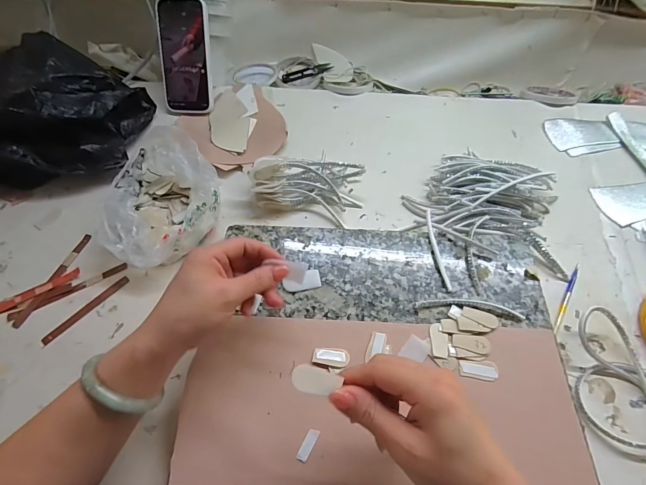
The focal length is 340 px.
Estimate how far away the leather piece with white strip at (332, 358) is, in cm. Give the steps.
Edges: (312, 357), (349, 360)
Real size ~ 3.9 cm
Size in the image = sqrt((349 - 312)**2 + (360 - 357)**2) = 37 px
Distance = focal length * real size / size in the image = 340 * 3.9 / 37 = 35.8 cm
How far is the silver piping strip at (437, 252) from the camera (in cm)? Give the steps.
Edges: (426, 209), (450, 292)
Real size ~ 10.6 cm
Size in the image = sqrt((450 - 426)**2 + (292 - 209)**2) = 86 px
Distance = focal length * real size / size in the image = 340 * 10.6 / 86 = 41.9 cm
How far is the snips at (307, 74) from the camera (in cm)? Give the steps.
Edges: (281, 79), (333, 66)
Real size ~ 10.1 cm
Size in the image = sqrt((333 - 281)**2 + (79 - 66)**2) = 54 px
Distance = focal length * real size / size in the image = 340 * 10.1 / 54 = 63.6 cm
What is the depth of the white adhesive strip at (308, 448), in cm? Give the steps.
Edges: (315, 429), (299, 461)
Real size ~ 3.2 cm
Size in the image = sqrt((315 - 299)**2 + (461 - 429)**2) = 36 px
Distance = focal length * real size / size in the image = 340 * 3.2 / 36 = 30.2 cm
